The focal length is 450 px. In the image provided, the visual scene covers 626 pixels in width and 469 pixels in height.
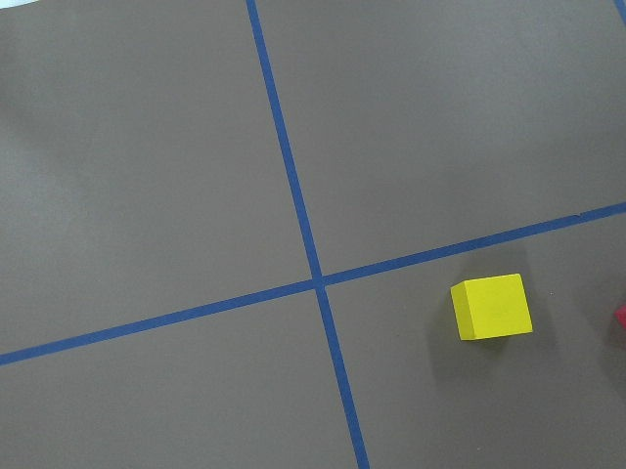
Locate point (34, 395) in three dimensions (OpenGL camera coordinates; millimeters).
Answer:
(-266, -152, -433)

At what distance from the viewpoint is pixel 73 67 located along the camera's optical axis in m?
0.510

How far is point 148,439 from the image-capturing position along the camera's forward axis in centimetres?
42.1

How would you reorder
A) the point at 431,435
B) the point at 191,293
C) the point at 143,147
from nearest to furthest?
1. the point at 431,435
2. the point at 191,293
3. the point at 143,147

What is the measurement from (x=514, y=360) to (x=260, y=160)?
317 mm

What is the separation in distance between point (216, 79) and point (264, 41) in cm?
7.0

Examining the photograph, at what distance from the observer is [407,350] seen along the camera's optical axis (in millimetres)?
431

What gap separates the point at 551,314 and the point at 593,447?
0.402 ft

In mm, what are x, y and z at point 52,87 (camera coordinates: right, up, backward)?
(-291, 167, -505)

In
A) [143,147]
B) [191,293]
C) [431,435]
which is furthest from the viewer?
[143,147]

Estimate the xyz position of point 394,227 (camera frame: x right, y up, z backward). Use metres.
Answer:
(0.082, 0.009, -0.457)

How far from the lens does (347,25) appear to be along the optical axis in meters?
0.510

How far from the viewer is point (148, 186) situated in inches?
18.71

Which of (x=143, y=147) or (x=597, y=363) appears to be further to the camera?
(x=143, y=147)

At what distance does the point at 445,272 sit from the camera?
17.55 inches

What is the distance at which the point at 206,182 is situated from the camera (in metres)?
0.474

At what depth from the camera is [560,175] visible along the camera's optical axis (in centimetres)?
46.3

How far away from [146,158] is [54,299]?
169 mm

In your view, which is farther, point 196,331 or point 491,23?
point 491,23

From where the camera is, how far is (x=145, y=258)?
459 mm

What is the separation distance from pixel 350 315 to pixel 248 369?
0.361ft

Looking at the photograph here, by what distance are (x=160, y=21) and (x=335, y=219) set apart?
1.008 feet

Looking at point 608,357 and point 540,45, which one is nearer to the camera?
point 608,357
